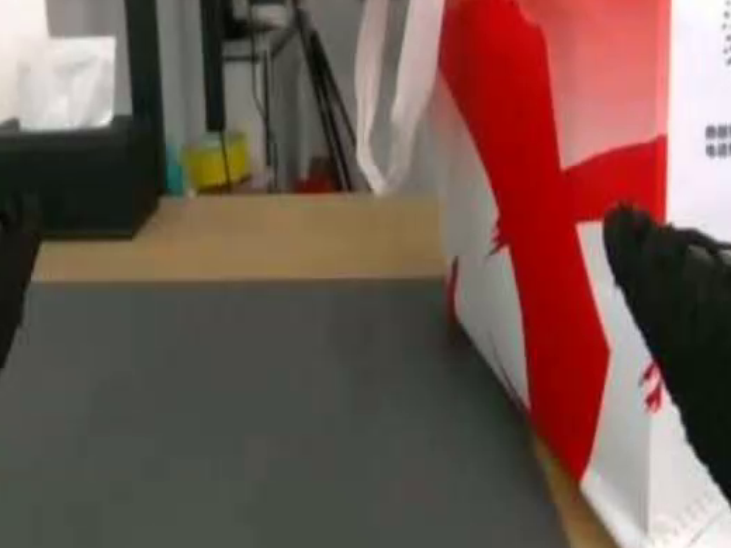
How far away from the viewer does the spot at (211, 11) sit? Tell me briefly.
The spot at (211, 11) has a depth from the camera of 1.480 m.

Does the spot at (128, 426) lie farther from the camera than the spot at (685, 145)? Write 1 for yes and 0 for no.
1

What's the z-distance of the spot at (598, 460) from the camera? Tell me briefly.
From the lens, the spot at (598, 460) is about 0.364 m away.

